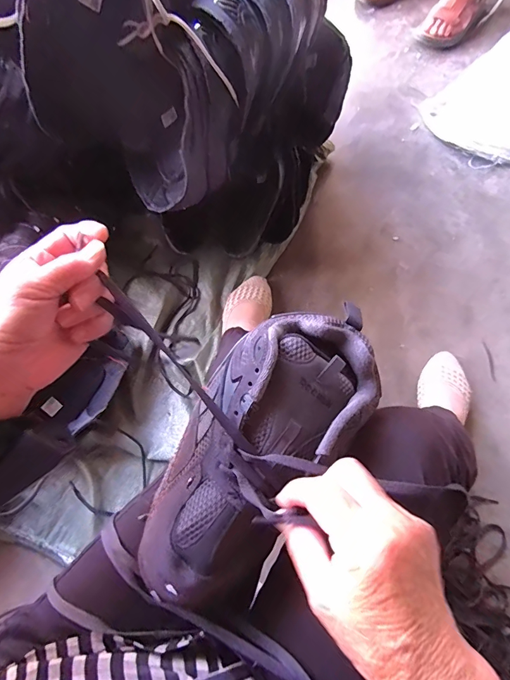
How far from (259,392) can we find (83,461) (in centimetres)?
55.7

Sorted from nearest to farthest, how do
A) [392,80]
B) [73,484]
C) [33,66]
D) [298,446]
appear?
[298,446]
[33,66]
[73,484]
[392,80]

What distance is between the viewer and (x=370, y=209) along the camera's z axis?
89.4 centimetres

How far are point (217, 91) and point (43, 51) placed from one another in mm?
216

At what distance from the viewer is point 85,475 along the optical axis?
0.70 meters

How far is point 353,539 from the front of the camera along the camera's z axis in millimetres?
208

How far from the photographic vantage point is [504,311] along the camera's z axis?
2.625ft

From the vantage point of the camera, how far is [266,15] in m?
0.52

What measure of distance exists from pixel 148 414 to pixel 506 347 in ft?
2.33

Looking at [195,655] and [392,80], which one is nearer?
[195,655]

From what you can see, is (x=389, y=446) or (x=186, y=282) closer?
(x=389, y=446)

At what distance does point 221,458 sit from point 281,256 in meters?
0.63

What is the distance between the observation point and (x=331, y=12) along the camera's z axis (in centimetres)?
111.2

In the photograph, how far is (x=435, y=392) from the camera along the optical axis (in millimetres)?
703

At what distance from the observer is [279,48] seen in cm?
54.3

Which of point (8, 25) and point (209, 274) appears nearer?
point (8, 25)

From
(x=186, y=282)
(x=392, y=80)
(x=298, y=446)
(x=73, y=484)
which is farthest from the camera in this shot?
(x=392, y=80)

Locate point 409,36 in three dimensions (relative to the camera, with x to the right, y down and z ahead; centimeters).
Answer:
(43.9, -86.5, 110.3)

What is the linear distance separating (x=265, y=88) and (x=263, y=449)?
53.4 cm

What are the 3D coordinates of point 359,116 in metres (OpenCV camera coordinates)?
(0.270, -0.578, 1.002)

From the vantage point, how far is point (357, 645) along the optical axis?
0.20m

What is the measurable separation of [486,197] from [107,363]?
905 mm

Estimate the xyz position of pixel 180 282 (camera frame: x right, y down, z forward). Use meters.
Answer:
(-0.159, -0.124, 0.828)
